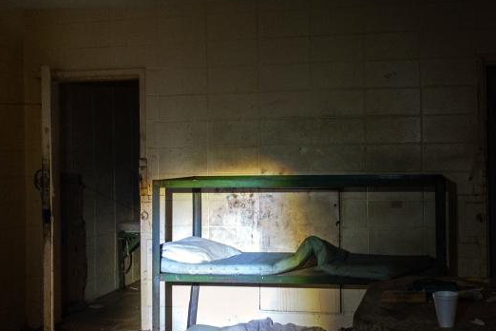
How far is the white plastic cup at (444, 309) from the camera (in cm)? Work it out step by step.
Edge pixels: (445, 290), (445, 329)
True size ≈ 13.8 cm
Size in pixels = 329 - 290 = 39 px
Focal length ≈ 700 px
Depth = focal length * true size / size in pixels = 700 * 13.8 / 39 = 247.7 cm
